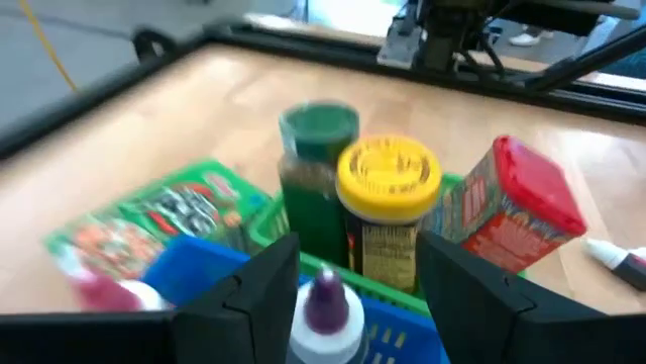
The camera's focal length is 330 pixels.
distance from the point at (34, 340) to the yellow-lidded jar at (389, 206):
12 centimetres
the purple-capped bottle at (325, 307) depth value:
10 centimetres
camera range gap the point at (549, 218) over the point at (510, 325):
9 centimetres
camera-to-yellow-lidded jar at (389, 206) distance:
14 centimetres
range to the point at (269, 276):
7 centimetres
